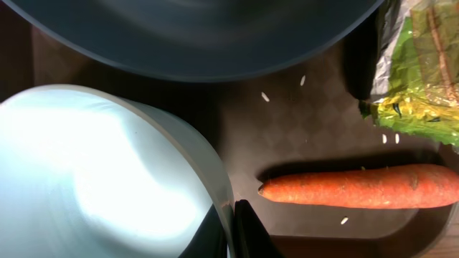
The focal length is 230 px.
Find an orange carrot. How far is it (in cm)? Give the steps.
Pixel: (410, 186)
Edges: (358, 170), (358, 207)
Size in the image = 207 - 170 = 37 px
Physical size: about 2.4 cm
Distance from the camera = focal length * physical size / size in the image = 230 * 2.4 / 37 = 14.9 cm
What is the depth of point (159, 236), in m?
0.137
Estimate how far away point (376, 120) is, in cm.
11.1
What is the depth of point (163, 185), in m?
0.135
